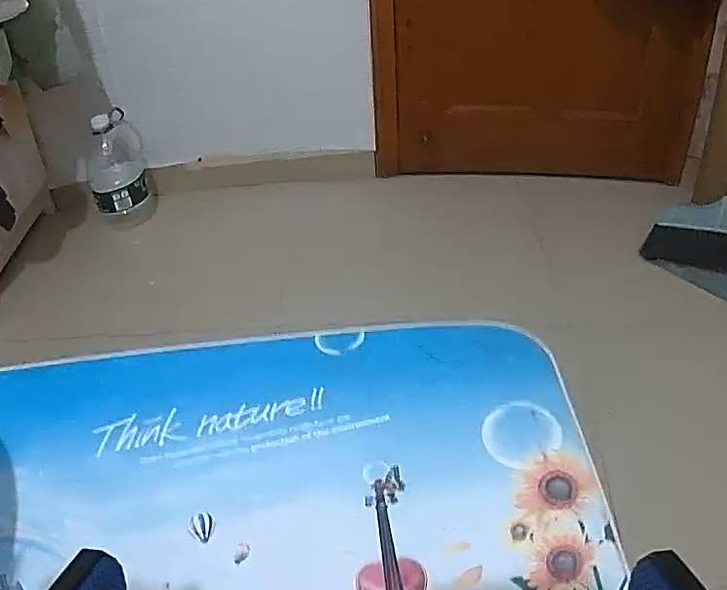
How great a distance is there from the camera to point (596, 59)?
131.8 centimetres

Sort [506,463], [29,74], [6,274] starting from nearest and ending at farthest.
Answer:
[506,463] < [29,74] < [6,274]

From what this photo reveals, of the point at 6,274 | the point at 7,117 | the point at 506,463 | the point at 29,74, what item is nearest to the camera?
the point at 506,463

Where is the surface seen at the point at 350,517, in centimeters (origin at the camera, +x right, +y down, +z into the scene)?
(-0.7, 11.4, 29.2)

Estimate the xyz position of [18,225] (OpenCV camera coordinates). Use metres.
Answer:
(-0.905, -0.211, 1.385)

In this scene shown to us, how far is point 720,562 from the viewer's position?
0.727m

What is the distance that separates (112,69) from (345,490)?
4.626ft

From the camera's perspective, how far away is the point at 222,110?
4.792 ft

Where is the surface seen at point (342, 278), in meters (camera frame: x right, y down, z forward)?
(-0.045, -0.035, 1.276)

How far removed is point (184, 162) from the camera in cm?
155.2

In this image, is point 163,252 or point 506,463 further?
point 163,252

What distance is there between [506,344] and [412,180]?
1.222 m

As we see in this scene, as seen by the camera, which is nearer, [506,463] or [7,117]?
[506,463]

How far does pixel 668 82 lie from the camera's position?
1.335 m

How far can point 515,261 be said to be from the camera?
1292mm

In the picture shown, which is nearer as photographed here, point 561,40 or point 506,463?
point 506,463

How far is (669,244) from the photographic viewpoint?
48.02 inches

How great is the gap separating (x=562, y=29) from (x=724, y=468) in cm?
102.8

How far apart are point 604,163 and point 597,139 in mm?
79

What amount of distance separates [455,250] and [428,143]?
34.2 cm

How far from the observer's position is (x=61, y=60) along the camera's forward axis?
1.142 m

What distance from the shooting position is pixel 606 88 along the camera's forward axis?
1.368m

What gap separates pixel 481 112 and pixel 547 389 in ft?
3.990
